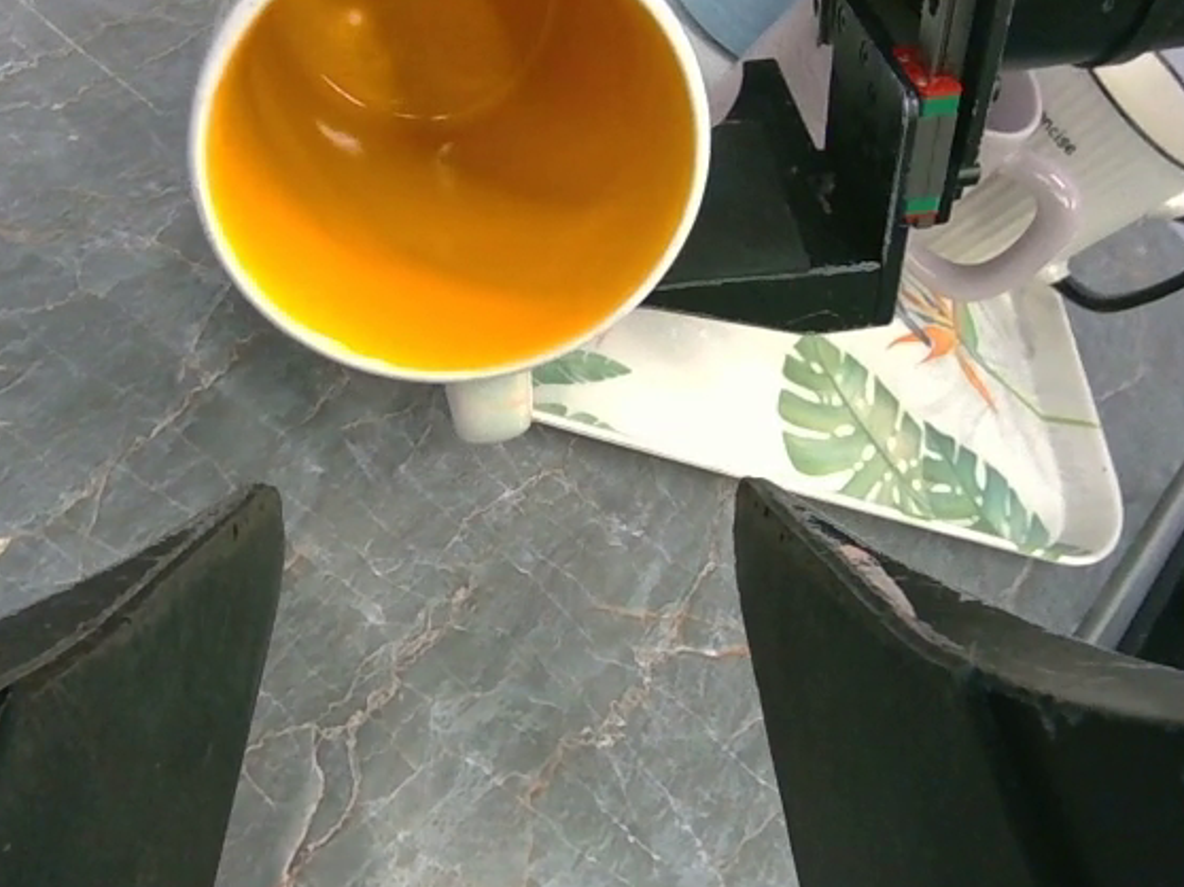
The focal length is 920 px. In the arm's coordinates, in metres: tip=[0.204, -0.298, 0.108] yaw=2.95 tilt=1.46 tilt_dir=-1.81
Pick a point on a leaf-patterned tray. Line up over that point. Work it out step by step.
Leaf-patterned tray: at (917, 421)
Spot straight below the gripper: (344, 663)
Offset right in the picture ≈ 0.212 m
Offset up in the picture ≈ 0.114 m
Picture right, in the arm's axes = (cos(yaw), sin(yaw)) = (cos(2.95), sin(2.95)) = (-0.982, 0.190)
Picture up, in the arm's axes = (-sin(yaw), cos(yaw)) = (-0.190, -0.982)
Move = offset right × picture right + offset up × picture up = 0.212 × (-0.982, 0.190) + 0.114 × (-0.190, -0.982) = (-0.230, -0.072) m
Target = tip + move = (0.204, -0.298) + (-0.230, -0.072) = (-0.026, -0.370) m
Distance to move = √((-0.230)² + (-0.072)²) = 0.241 m
Lined up to begin with (within 0.02 m)? 0.241 ≥ 0.02, so no
